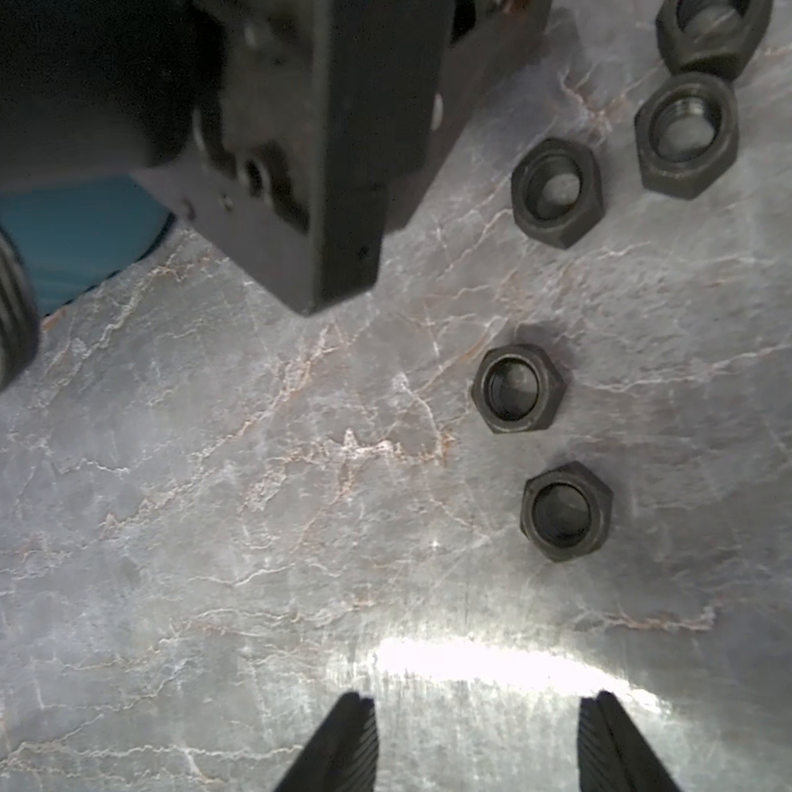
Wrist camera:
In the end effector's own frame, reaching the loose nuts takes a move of 2.4 cm right, 1.6 cm up and 4.5 cm forward.
